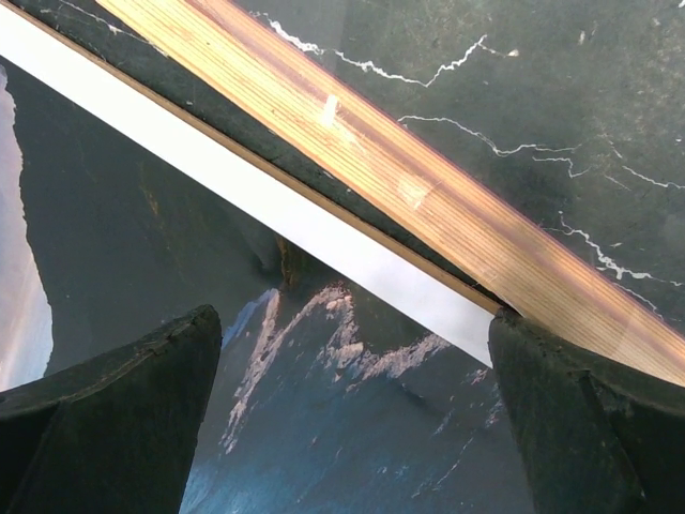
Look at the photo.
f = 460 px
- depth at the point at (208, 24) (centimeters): 14
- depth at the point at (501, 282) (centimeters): 13
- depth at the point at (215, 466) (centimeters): 20
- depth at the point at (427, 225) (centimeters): 13
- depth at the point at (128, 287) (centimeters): 19
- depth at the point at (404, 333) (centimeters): 16
